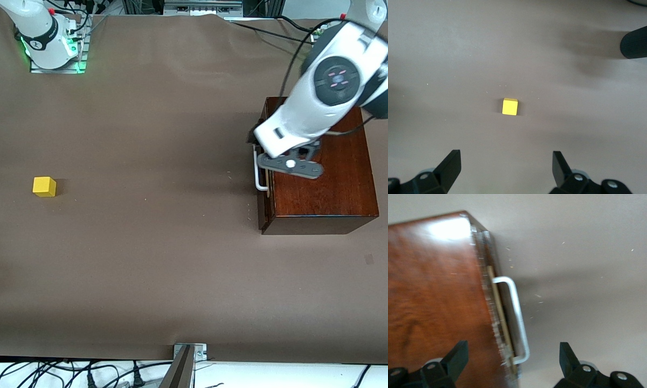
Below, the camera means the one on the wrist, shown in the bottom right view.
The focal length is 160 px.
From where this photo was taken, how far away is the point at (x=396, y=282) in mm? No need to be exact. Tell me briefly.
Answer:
About 187 millimeters.
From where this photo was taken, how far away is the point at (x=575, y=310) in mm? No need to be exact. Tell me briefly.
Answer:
About 446 millimeters.
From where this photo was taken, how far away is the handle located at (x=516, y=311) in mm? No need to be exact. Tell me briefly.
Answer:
About 269 millimeters.
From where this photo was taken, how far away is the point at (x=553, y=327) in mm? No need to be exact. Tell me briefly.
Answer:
About 456 millimeters.
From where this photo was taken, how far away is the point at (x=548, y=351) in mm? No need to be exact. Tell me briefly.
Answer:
About 475 millimeters.
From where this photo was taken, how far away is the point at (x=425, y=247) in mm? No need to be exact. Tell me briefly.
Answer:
About 180 millimeters.
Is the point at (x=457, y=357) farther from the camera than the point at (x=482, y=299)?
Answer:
no
